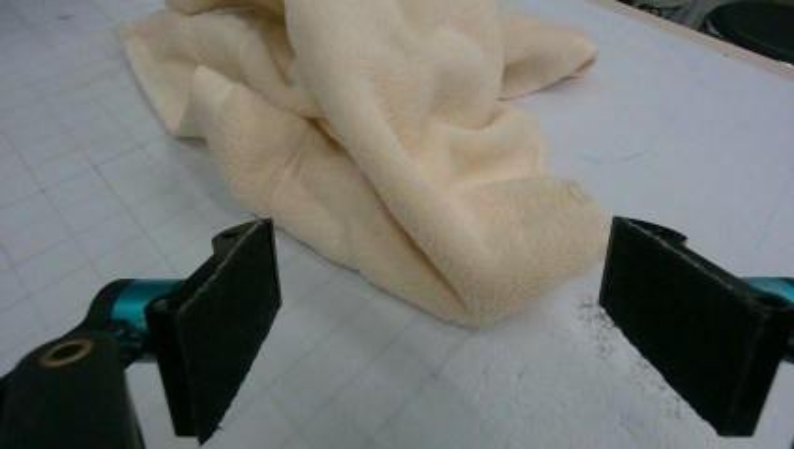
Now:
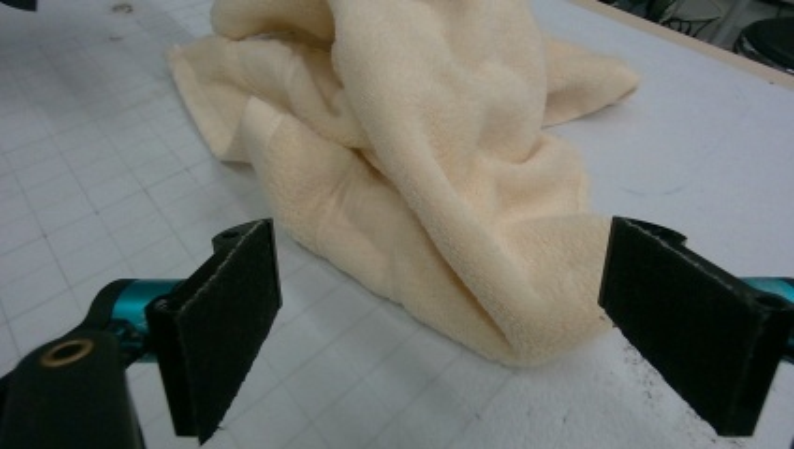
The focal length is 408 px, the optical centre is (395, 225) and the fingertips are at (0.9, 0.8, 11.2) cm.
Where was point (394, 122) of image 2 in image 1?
[342, 84]
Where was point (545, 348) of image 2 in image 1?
[497, 304]
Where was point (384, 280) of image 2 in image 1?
[340, 246]
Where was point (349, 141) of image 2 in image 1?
[303, 110]
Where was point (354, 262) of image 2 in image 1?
[311, 231]
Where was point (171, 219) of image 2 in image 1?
[123, 196]
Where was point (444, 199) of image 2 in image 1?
[394, 158]
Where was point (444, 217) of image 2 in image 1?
[394, 177]
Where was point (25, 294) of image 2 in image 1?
out of view
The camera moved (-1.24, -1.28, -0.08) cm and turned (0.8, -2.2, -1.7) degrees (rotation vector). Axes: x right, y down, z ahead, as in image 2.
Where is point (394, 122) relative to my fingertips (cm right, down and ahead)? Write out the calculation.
Match in image 1: (342, 84)
Lens distortion: small
Corrected for the turn = (342, 84) rotated by (-0.8, 2.2, 1.7) degrees = (362, 90)
Parallax in x = 362 - 394 = -32 px
Pixels from centre = 362 - 395 = -33 px
Depth = (focal length * move right - pixels from centre * move ahead) / parallax = (408 * (-1.24) - (-33) * (-0.08)) / (-32) = (-505.92 - 2.64) / (-32) = -508.56 / (-32) = 15.9 cm
Right of the camera = (x - centre x) * depth / focal length = (394 - 395) * 15.9 / 408 = 0.0 cm
Down from the camera = (y - centre y) * depth / focal length = (122 - 225) * 15.9 / 408 = -4.0 cm
Offset = (right, down, depth) - fingertips = (0.0, -4.0, 15.9) - (0.9, 0.8, 11.2) = (-0.9, -4.8, 4.7) cm
Between the fingers? no
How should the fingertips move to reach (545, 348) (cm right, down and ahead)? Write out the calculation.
Match in image 1: (497, 304)
Lens distortion: small
Corrected for the turn = (497, 304) rotated by (-0.8, 2.2, 1.7) degrees = (512, 314)
Parallax in y = 314 - 348 = -34 px
Pixels from centre = 314 - 225 = 89 px
Depth = (focal length * move down - pixels from centre * move ahead) / parallax = (408 * (-1.28) - 89 * (-0.08)) / (-34) = (-522.24 - (-7.12)) / (-34) = -515.12 / (-34) = 15.2 cm
Right of the camera = (x - centre x) * depth / focal length = (545 - 395) * 15.2 / 408 = 5.6 cm
Down from the camera = (y - centre y) * depth / focal length = (348 - 225) * 15.2 / 408 = 4.6 cm
Offset = (right, down, depth) - fingertips = (5.6, 4.6, 15.2) - (0.9, 0.8, 11.2) = (4.7, 3.8, 4.0) cm
Between the fingers? no
